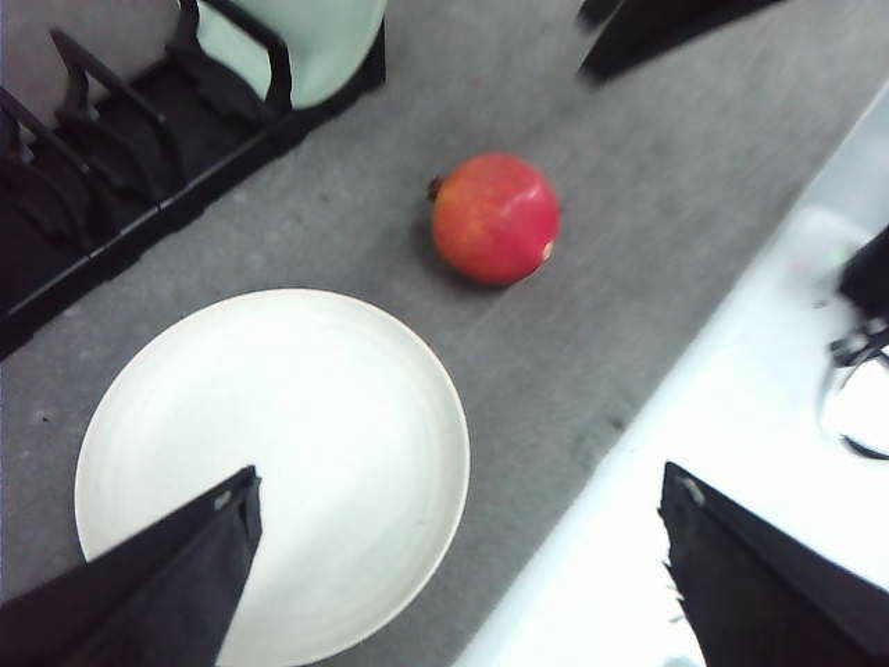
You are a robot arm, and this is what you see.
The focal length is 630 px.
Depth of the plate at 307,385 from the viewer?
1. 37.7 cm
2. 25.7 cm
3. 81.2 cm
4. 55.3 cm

1

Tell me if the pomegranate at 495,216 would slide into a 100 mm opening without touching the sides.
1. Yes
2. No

1

